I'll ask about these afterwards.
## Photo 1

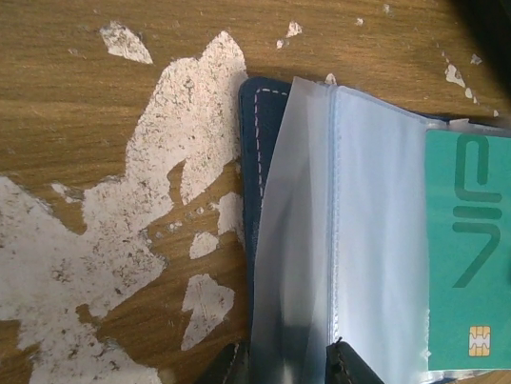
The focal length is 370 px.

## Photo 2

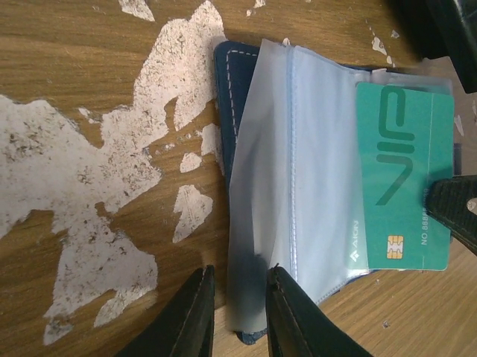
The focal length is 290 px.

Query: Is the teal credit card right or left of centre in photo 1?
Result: right
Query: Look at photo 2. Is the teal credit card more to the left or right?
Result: right
